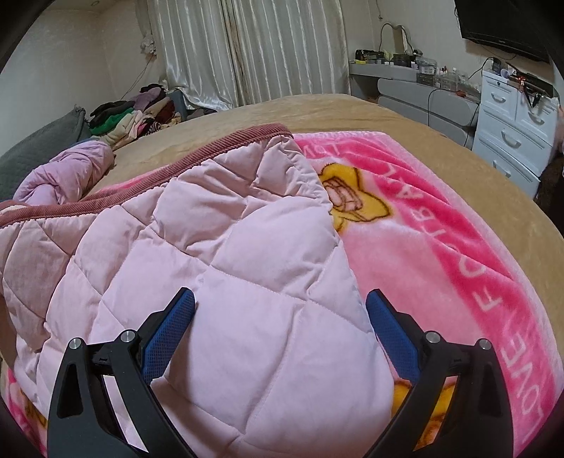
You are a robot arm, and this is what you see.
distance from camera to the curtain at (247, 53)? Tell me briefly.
It's roughly 1740 millimetres from the lens.
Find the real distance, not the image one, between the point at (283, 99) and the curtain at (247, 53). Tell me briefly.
1259 millimetres
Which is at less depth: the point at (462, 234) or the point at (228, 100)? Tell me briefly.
The closer one is the point at (462, 234).
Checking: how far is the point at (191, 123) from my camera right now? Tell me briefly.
About 1169 millimetres.
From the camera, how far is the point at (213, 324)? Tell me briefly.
Depth: 105 millimetres.
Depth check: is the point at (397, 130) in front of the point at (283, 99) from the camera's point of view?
Yes
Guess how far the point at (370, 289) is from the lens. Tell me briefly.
I'd estimate 201 millimetres.
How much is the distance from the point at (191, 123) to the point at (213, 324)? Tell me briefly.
My estimate is 1400 millimetres.
